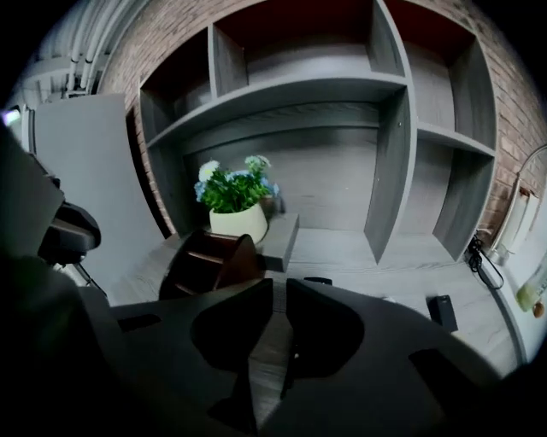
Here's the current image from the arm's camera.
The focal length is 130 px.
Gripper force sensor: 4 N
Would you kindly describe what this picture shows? A wide-angle view from a gripper shows a desk with shelves above it, a potted arrangement of flowers, a dark brown holder and a few small dark items, with brick walls behind.
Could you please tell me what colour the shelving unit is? The shelving unit is grey.
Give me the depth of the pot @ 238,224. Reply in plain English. The distance between the lens and the pot @ 238,224 is 24.8 cm.
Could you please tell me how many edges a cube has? A cube has twelve edges.
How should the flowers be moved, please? Gently, holding the pot upright.
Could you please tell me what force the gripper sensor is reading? 4 N.
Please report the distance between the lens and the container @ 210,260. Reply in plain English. The photo places the container @ 210,260 at a depth of 16.3 cm.
